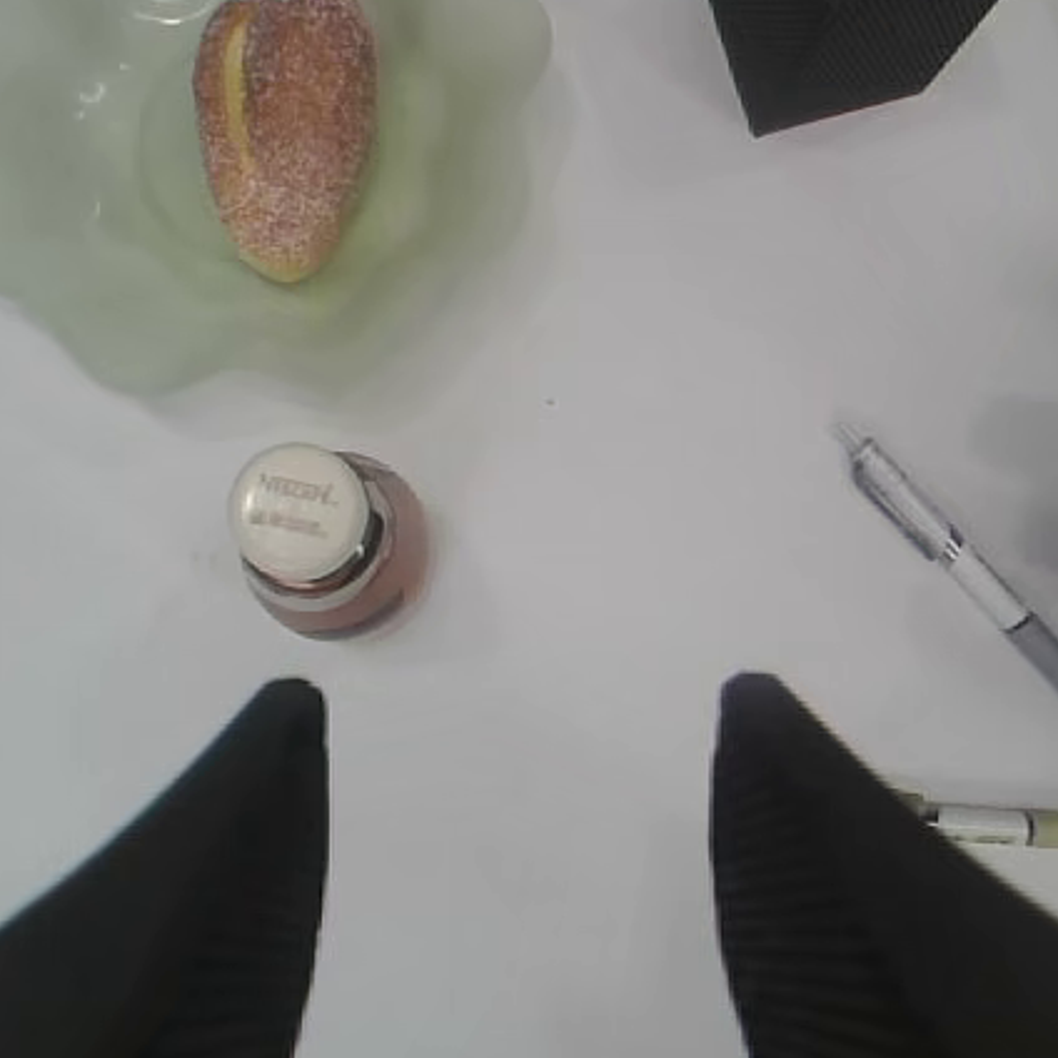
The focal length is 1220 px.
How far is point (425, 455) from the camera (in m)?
0.460
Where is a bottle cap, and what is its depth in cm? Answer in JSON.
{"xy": [295, 505], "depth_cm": 28.7}
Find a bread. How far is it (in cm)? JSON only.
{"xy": [285, 68], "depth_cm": 41.2}
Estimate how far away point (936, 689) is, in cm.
44.8
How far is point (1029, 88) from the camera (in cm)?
49.1
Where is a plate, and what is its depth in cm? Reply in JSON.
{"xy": [58, 31], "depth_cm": 45.9}
